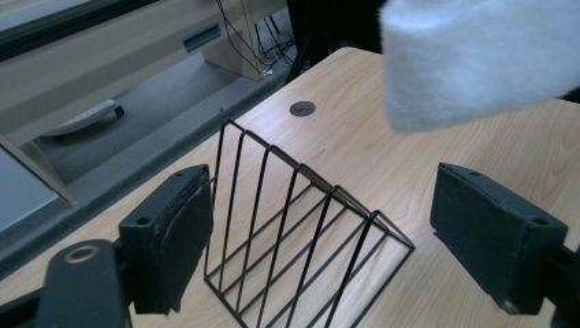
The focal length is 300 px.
Compared with the spot at pixel (116, 138), the spot at pixel (186, 88) is farther from the lens by 27.0 centimetres.
Compared with the spot at pixel (181, 275), the spot at pixel (81, 234) is farther from the lens by 34.5 centimetres.
Compared with the spot at pixel (372, 171), the spot at pixel (289, 134) is farther from the lens by 8.1 centimetres.
Compared with the rack at (301, 231), the spot at pixel (326, 144) is farther from the lens by 10.5 centimetres.
The spot at pixel (181, 275) lies at a distance from the spot at pixel (289, 134) of about 44.4 centimetres.
